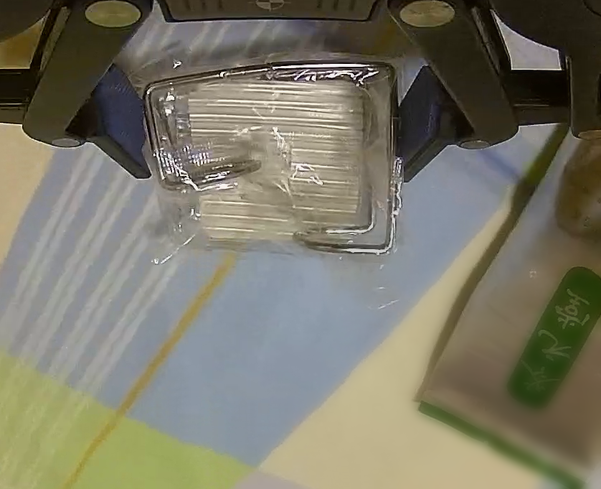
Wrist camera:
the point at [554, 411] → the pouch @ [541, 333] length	3.3 cm
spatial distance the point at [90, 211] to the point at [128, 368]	7.1 cm
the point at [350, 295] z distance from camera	20.4 cm
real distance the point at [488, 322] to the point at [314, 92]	11.7 cm
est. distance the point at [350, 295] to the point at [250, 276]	3.9 cm
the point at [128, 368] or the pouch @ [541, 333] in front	The pouch @ [541, 333]
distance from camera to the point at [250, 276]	19.8 cm
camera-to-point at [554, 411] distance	18.0 cm
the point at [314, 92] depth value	12.9 cm
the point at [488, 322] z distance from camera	19.6 cm
